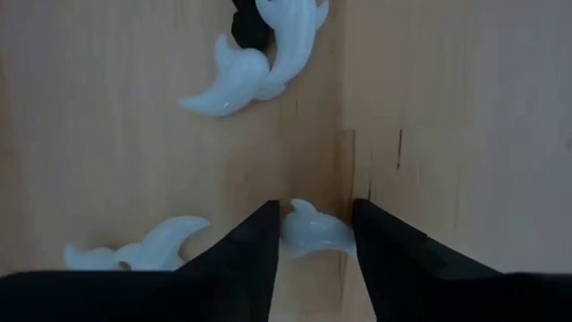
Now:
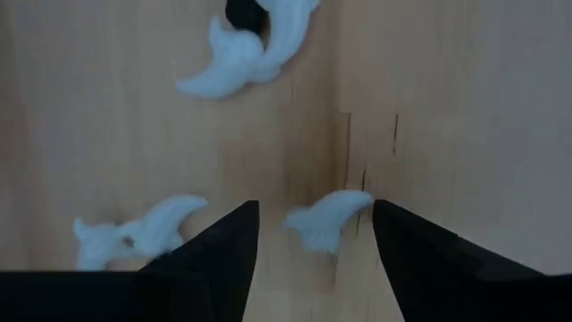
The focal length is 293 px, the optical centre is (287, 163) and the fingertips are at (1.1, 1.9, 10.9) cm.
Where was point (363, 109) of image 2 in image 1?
[367, 125]
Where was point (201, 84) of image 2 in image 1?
[204, 102]
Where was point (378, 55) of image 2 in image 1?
[383, 71]
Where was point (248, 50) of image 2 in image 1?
[254, 68]
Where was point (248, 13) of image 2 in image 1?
[256, 31]
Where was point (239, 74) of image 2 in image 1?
[243, 92]
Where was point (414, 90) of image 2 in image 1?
[418, 105]
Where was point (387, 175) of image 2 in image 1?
[393, 193]
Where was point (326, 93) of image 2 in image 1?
[331, 110]
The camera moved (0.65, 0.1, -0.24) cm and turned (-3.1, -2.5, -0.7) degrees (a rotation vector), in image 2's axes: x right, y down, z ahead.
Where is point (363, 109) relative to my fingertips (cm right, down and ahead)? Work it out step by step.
Same point in image 1: (367, 125)
Lens distortion: small
With the camera's turn undone = (367, 125) rotated by (3.1, 2.5, 0.7) degrees = (382, 109)
Disparity in x = 382 - 363 = 19 px
Pixels from centre = 382 - 287 = 95 px
Depth = (focal length * move right - pixels from centre * move ahead) / disparity = (293 * 0.65 - 95 * (-0.24)) / 19 = (190.45 - (-22.8)) / 19 = 213.25 / 19 = 11.2 cm
Right of the camera = (x - centre x) * depth / focal length = (363 - 287) * 11.2 / 293 = 2.9 cm
Down from the camera = (y - centre y) * depth / focal length = (109 - 163) * 11.2 / 293 = -2.1 cm
Offset = (right, down, depth) - fingertips = (2.9, -2.1, 11.2) - (1.1, 1.9, 10.9) = (1.8, -4.0, 0.3) cm
Between the fingers? no
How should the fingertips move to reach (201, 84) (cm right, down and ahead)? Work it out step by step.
Same point in image 1: (204, 102)
Lens distortion: small
With the camera's turn undone = (204, 102) rotated by (3.1, 2.5, 0.7) degrees = (218, 85)
Disparity in x = 218 - 201 = 17 px
Pixels from centre = 218 - 287 = -69 px
Depth = (focal length * move right - pixels from centre * move ahead) / disparity = (293 * 0.65 - (-69) * (-0.24)) / 17 = (190.45 - 16.56) / 17 = 173.89 / 17 = 10.2 cm
Right of the camera = (x - centre x) * depth / focal length = (201 - 287) * 10.2 / 293 = -3.0 cm
Down from the camera = (y - centre y) * depth / focal length = (84 - 163) * 10.2 / 293 = -2.8 cm
Offset = (right, down, depth) - fingertips = (-3.0, -2.8, 10.2) - (1.1, 1.9, 10.9) = (-4.1, -4.7, -0.7) cm
Between the fingers? no
